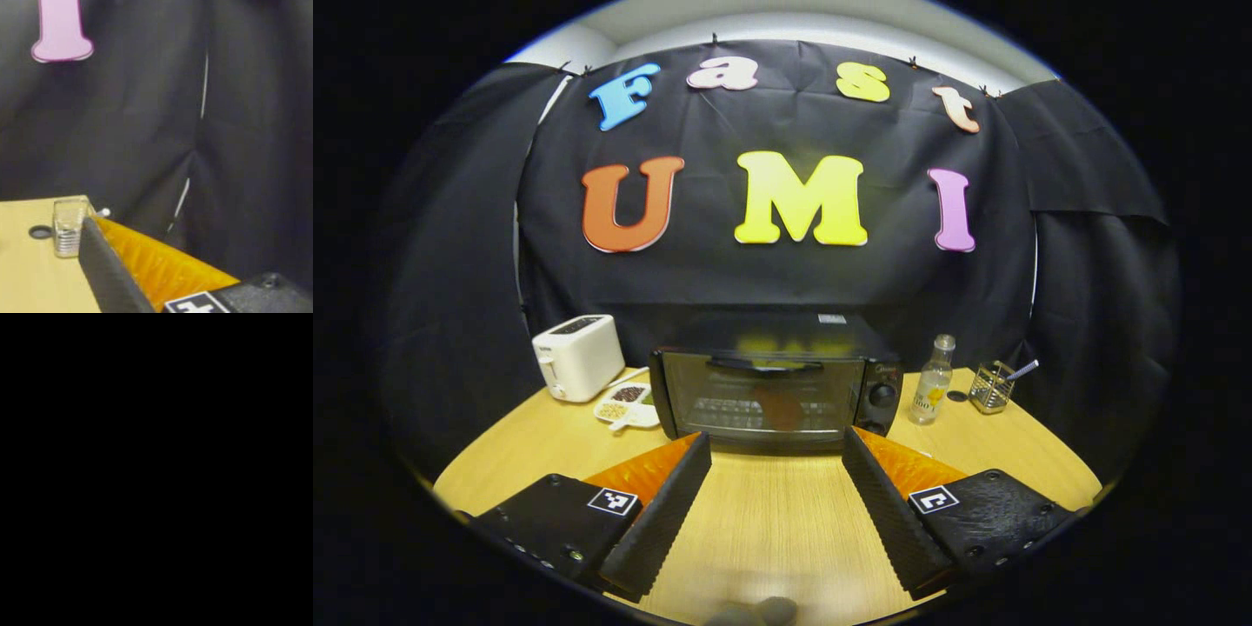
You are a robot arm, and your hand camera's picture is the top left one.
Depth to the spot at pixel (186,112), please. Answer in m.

about 1.056 metres

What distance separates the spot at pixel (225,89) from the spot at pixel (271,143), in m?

about 0.228 metres

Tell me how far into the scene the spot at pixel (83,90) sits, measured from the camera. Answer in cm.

about 86.5 centimetres

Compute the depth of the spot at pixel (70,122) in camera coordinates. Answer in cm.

about 88.3 centimetres

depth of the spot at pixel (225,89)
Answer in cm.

about 96.4 centimetres

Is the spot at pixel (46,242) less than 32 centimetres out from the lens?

no

